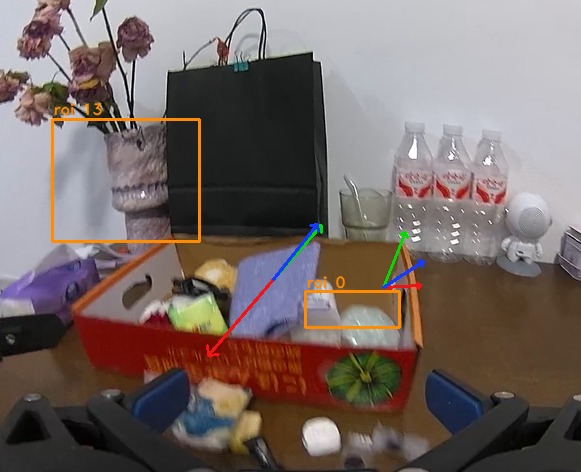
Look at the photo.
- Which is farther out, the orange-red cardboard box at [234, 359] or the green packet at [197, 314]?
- The green packet is deeper.
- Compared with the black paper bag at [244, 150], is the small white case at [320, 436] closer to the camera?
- Yep
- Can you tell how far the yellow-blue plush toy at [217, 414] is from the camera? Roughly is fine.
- Depth: 251 mm.
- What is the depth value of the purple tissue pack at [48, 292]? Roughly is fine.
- I'd estimate 385 mm.
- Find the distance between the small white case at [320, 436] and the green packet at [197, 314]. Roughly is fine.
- Best guess: 169 mm.
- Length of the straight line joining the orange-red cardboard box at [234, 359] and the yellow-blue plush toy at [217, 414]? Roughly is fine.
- roughly 48 mm
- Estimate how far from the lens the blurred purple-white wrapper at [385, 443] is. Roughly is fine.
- 231 mm from the camera.
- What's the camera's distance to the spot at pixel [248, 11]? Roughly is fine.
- It's about 562 mm away.
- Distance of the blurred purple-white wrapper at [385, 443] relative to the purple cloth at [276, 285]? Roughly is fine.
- Around 186 mm.
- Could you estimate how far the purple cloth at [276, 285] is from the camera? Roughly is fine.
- I'd say 361 mm.
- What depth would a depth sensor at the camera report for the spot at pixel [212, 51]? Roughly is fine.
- 597 mm or so.
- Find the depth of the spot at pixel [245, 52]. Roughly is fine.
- Roughly 593 mm.
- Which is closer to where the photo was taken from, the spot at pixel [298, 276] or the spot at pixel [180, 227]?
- The spot at pixel [298, 276], by the look of it.
